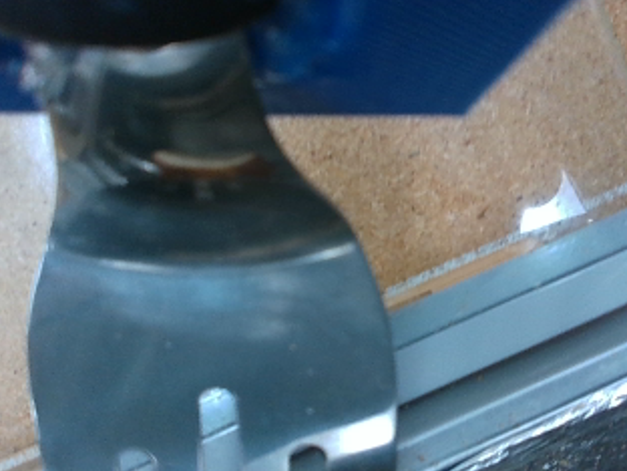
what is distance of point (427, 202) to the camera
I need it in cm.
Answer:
Point (427, 202) sits 22.7 centimeters from the camera.
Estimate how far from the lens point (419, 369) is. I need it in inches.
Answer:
Measured from the camera, point (419, 369) is 6.4 inches away.
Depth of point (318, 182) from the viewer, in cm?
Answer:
The z-distance from the camera to point (318, 182) is 22.2 centimeters.
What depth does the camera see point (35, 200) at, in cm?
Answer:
Looking through the camera, point (35, 200) is about 21.4 centimeters away.
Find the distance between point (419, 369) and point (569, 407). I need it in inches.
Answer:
The Euclidean distance from point (419, 369) to point (569, 407) measures 1.5 inches.
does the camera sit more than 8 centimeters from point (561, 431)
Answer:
yes
